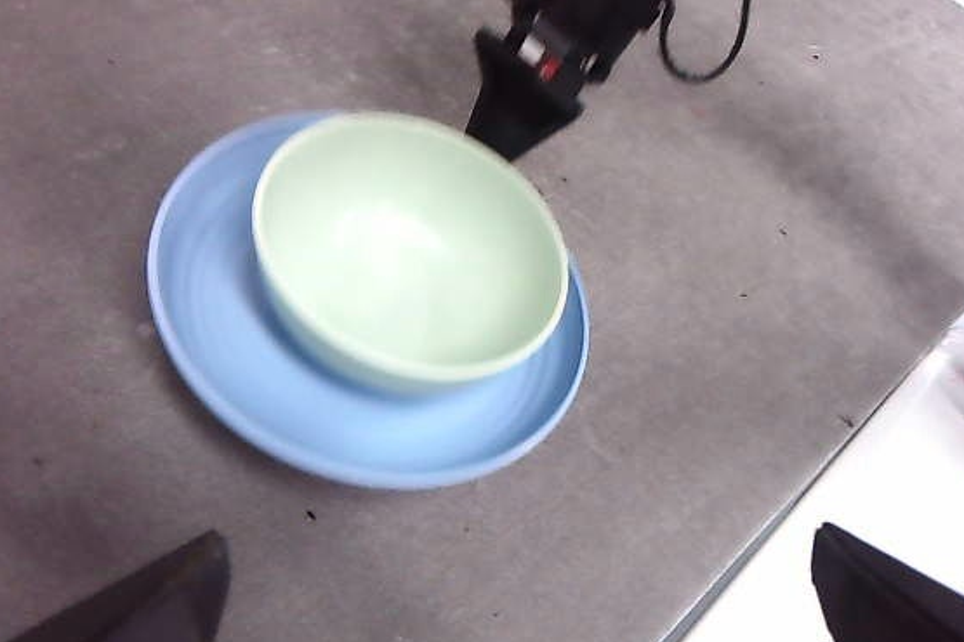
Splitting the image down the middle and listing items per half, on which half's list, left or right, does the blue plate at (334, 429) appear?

left

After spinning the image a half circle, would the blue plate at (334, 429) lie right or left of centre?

right

